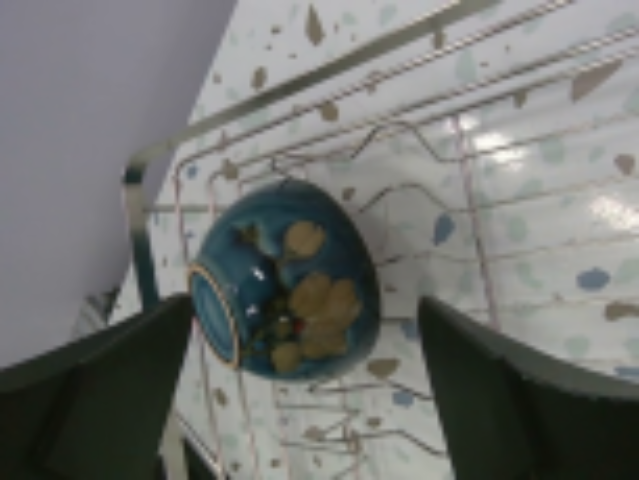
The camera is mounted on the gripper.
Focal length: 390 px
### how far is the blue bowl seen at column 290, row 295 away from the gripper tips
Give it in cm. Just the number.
3.4

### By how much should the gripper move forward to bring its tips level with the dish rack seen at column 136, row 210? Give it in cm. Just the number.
9.8

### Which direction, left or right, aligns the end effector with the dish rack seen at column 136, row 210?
left

